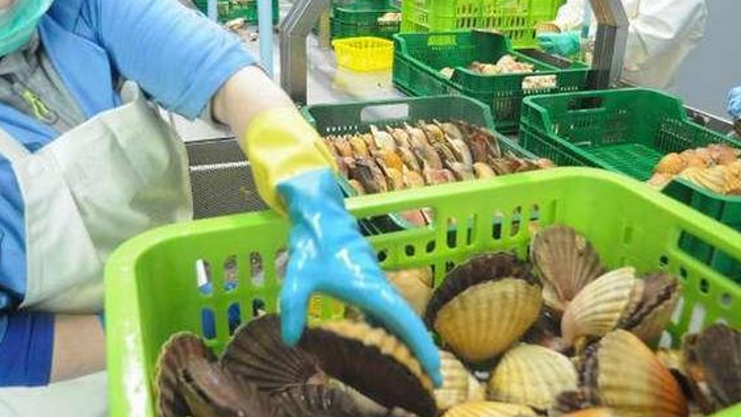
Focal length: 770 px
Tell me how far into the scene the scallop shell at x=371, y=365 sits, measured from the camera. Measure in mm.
Its depth is about 565mm.
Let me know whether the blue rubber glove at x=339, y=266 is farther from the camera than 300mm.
Yep.
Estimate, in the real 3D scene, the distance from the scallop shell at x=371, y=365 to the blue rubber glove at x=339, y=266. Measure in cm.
Roughly 7.9cm in a straight line.
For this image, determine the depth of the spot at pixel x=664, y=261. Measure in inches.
I'd say 27.1in.
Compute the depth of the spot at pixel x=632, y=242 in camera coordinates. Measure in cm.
Close to 71.9cm.
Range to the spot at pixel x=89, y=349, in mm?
Approximately 739mm.
